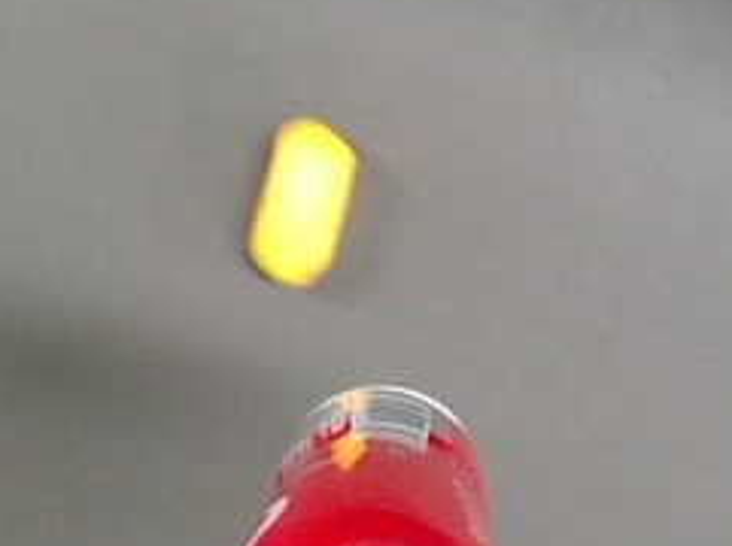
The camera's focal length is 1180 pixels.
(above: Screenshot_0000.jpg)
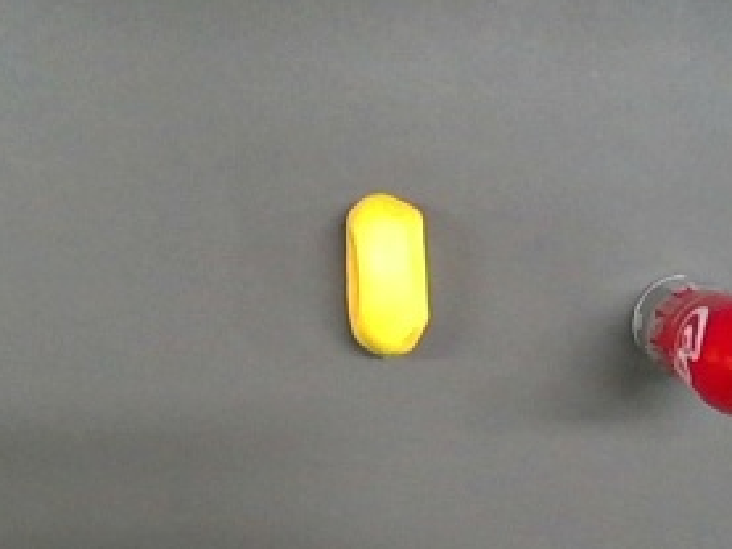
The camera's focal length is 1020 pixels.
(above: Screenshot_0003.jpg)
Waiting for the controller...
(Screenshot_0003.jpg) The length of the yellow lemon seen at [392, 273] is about 3.2 inches.
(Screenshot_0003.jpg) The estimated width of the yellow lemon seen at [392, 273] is 1.7 inches.
